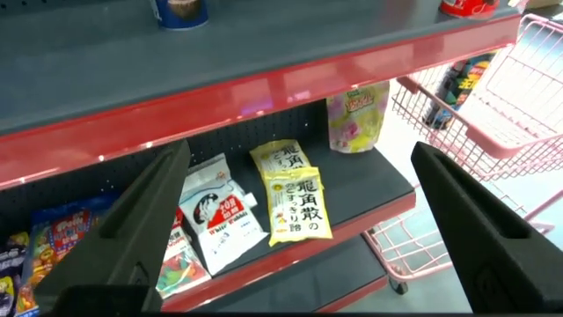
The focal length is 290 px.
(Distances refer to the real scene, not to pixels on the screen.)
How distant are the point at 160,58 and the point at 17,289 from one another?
547mm

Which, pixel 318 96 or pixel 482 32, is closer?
pixel 318 96

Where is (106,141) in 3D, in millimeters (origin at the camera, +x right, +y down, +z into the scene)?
(-156, -20, 255)

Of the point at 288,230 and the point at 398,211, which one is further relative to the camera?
the point at 398,211

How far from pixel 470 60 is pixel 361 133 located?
275 millimetres

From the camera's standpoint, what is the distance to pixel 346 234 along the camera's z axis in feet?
2.14

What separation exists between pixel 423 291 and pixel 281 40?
3.496ft

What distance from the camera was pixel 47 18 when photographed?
15.78 inches

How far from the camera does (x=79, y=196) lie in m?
0.65

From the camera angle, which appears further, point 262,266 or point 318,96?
point 262,266

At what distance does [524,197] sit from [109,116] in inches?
67.99

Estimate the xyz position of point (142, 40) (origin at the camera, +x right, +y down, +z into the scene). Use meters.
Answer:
(-0.166, -0.147, 0.341)

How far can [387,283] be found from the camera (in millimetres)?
1047

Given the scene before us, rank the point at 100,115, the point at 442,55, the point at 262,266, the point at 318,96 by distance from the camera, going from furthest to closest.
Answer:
the point at 262,266
the point at 442,55
the point at 318,96
the point at 100,115

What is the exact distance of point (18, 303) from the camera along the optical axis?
19.85 inches

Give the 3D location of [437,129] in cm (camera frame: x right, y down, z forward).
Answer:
(38.2, -8.4, 70.2)

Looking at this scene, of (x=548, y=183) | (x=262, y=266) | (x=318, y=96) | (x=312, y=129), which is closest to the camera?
(x=318, y=96)

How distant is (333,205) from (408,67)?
0.39 meters

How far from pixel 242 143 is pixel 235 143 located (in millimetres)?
20

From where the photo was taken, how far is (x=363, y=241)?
103.1 centimetres

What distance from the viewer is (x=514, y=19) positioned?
385 mm

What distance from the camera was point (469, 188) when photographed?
0.10 meters

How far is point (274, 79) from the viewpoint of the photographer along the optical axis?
29.1cm
